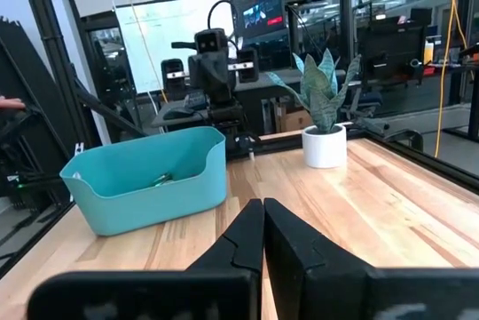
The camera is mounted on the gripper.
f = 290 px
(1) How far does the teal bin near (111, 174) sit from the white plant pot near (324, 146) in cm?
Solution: 44.7
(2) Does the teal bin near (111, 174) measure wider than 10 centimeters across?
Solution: yes
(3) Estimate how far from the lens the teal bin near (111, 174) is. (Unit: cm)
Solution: 59.1
